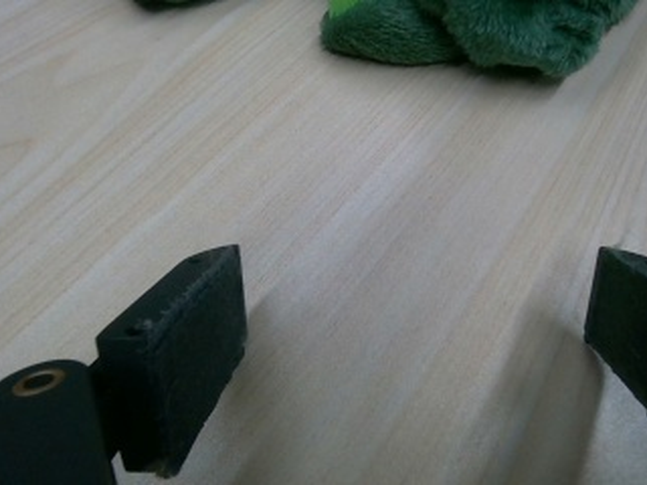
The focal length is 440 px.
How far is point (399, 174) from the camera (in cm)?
12.6
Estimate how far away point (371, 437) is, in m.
0.095
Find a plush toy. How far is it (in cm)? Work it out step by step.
Pixel: (540, 35)
Endpoints: (322, 38), (601, 38)
Size in pixels = 601 - 322 = 279 px
Physical size ≈ 8.6 cm
Depth = focal length * physical size / size in pixels = 440 * 8.6 / 279 = 13.6 cm
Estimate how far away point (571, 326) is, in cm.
10.6
